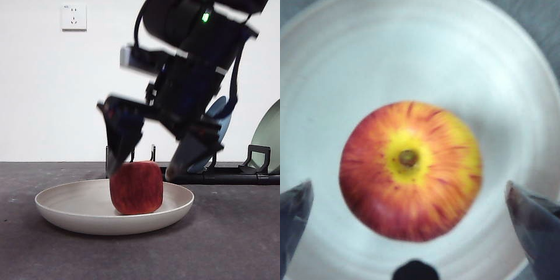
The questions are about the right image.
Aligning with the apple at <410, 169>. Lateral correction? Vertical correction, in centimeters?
Correction is 0.1 cm left and 1.5 cm up.
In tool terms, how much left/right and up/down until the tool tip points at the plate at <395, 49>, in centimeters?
Adjust 1.2 cm left and 5.7 cm up.
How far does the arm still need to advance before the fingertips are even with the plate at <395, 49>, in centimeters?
Approximately 9.7 cm.
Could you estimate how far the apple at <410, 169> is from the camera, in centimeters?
I'd estimate 12.0 cm.
